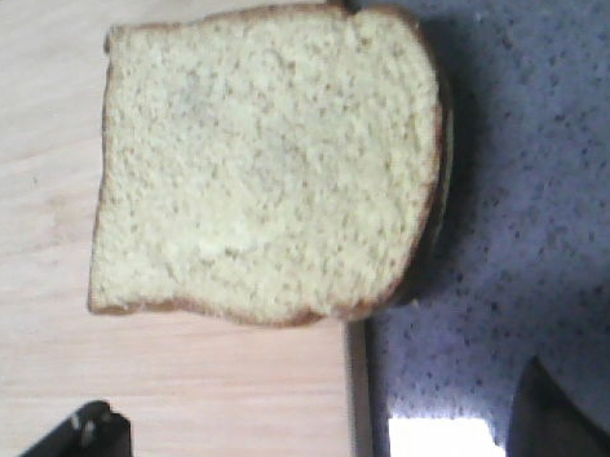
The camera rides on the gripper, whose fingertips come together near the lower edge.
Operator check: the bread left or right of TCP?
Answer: Left.
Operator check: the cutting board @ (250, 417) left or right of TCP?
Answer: Left.
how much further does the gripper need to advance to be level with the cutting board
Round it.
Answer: ~4 inches.
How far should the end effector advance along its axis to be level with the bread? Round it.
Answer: ~5 inches.
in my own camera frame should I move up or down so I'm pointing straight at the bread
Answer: Up.
